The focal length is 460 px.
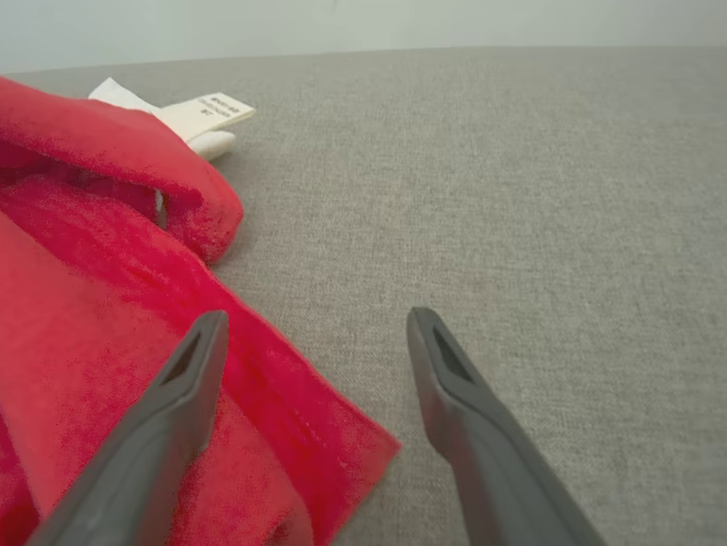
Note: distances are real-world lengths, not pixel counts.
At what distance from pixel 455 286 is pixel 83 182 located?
13.8cm

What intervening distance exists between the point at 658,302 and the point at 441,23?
414 millimetres

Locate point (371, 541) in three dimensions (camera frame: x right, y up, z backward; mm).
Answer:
(2, -64, -102)

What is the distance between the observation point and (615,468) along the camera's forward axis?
11.1 cm

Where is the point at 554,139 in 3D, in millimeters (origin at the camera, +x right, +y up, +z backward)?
(87, 61, -214)

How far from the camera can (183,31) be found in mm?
501

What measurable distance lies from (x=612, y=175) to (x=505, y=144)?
47mm

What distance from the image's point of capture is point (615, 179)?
19.0 centimetres

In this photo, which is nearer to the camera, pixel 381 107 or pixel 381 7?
pixel 381 107

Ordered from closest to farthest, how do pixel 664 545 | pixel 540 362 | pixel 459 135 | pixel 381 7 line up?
pixel 664 545 → pixel 540 362 → pixel 459 135 → pixel 381 7

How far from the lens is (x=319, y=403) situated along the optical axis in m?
0.121

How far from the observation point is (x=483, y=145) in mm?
213

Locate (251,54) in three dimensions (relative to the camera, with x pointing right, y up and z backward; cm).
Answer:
(-12.5, 24.2, -50.8)

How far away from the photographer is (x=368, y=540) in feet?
0.335

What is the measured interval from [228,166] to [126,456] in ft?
0.556

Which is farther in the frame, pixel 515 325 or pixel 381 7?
pixel 381 7

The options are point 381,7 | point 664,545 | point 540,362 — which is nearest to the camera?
point 664,545

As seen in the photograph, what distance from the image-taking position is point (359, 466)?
0.371 ft

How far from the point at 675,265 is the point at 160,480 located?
0.547 feet

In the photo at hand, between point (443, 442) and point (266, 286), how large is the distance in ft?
0.305

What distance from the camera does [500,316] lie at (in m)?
0.144

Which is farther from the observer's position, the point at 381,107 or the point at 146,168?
the point at 381,107

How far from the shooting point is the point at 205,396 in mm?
86
